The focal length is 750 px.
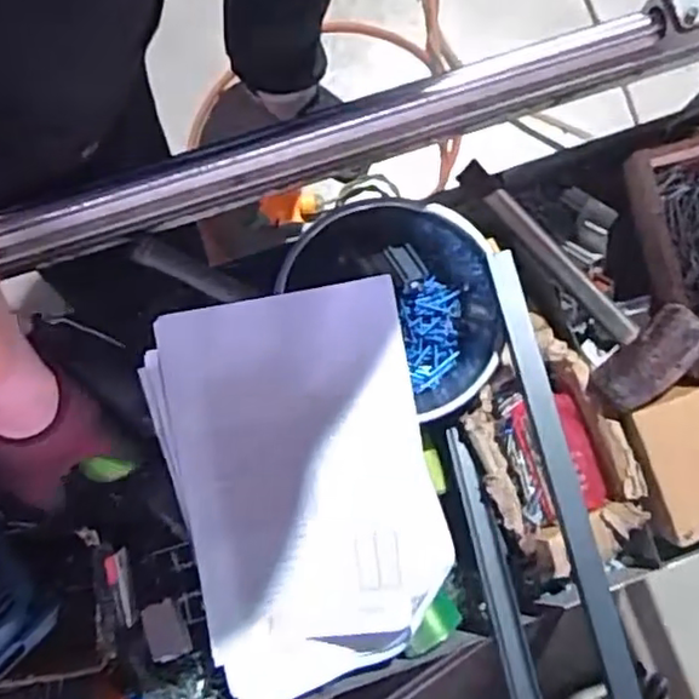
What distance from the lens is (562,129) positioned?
4.411 ft

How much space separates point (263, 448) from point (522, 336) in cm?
24.7

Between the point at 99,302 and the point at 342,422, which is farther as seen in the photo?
the point at 99,302

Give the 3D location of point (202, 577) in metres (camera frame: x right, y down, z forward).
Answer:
(-0.123, 0.191, 0.626)

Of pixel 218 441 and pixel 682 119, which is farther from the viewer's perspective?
pixel 682 119

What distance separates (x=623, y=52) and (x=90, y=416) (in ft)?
1.754

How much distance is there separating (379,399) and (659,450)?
26.2 cm

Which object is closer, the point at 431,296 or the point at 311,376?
the point at 311,376

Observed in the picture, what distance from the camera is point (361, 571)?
2.100 feet

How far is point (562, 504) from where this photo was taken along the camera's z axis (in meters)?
0.627

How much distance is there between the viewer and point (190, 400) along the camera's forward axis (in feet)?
2.140

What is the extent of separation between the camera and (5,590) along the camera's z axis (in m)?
0.574

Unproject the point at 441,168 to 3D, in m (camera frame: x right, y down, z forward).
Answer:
(0.175, -0.344, 1.430)

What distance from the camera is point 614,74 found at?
0.658m

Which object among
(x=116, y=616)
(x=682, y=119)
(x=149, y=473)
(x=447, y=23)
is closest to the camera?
(x=116, y=616)

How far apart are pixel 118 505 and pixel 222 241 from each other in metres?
0.664

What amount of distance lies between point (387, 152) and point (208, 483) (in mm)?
322

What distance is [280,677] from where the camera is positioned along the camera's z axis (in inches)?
25.48

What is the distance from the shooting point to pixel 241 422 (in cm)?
65.7

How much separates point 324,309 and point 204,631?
0.297 meters

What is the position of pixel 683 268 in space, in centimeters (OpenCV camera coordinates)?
(32.6, -7.9, 74.1)

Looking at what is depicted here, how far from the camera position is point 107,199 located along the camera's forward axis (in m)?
0.579

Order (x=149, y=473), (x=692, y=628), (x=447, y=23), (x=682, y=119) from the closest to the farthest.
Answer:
(x=149, y=473)
(x=682, y=119)
(x=692, y=628)
(x=447, y=23)
